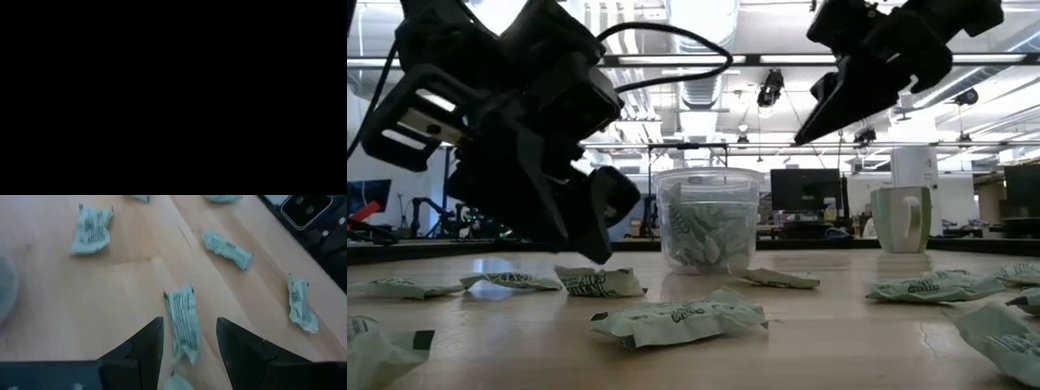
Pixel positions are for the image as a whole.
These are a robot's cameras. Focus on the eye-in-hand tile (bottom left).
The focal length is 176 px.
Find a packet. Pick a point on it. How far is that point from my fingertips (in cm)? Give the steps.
Where the fingertips would meet: pixel (191, 325), depth ≈ 11.0 cm
Packet: pixel (183, 323), depth ≈ 12.3 cm
Ahead = object depth - fingertip depth = 12.3 - 11.0 = 1.3 cm
Right of the fingertips ≈ -0.4 cm
Down from the fingertips ≈ 0.1 cm
Distance = sqrt(ahead^2 + right^2 + down^2) = sqrt(1.3^2 + (-0.4)^2 + 0.1^2) = 1.4 cm
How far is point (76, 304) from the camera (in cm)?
12.1
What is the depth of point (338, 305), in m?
0.189
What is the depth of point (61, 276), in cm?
12.8
